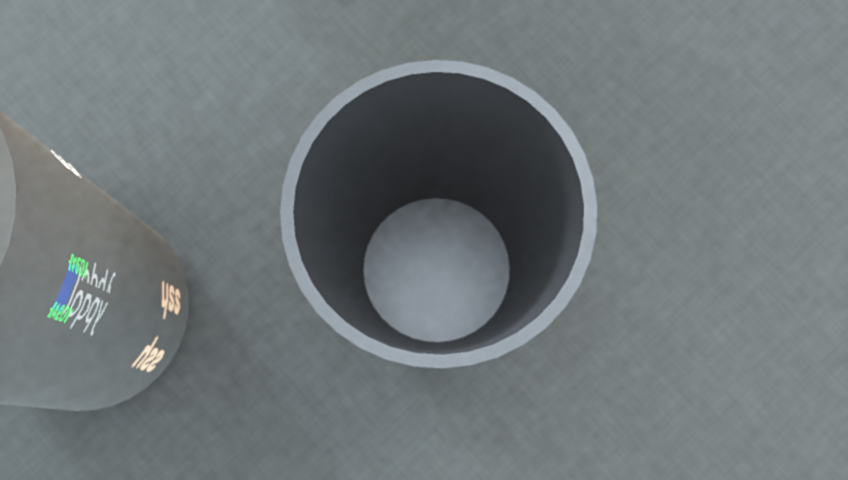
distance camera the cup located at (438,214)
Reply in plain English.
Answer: 30.2 cm, roughly.
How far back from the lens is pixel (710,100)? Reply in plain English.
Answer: It's roughly 31.4 cm from the lens.
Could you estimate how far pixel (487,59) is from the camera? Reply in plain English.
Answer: The depth is 31.7 cm.
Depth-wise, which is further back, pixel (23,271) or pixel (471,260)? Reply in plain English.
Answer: Pixel (471,260) is further away.
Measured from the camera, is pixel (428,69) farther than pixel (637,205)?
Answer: No
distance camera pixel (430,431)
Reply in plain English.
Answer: That's 29.2 cm.
